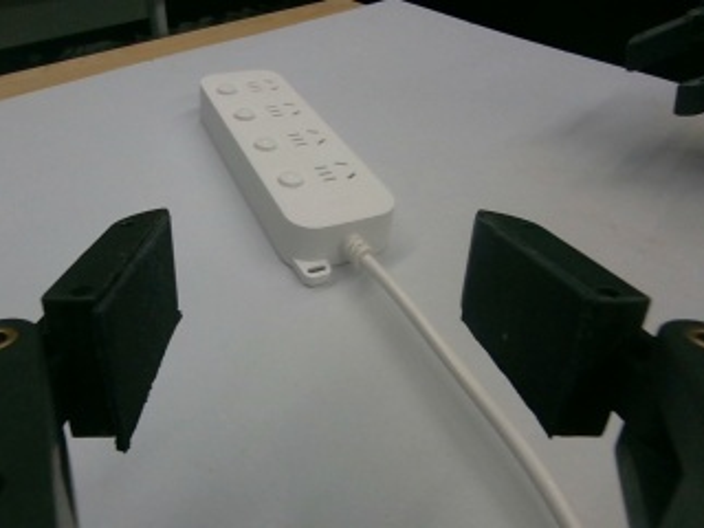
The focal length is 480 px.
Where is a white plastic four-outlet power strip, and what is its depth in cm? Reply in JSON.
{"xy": [317, 199], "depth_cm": 26.8}
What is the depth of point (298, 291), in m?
0.258
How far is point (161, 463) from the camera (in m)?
0.187
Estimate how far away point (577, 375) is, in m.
0.079
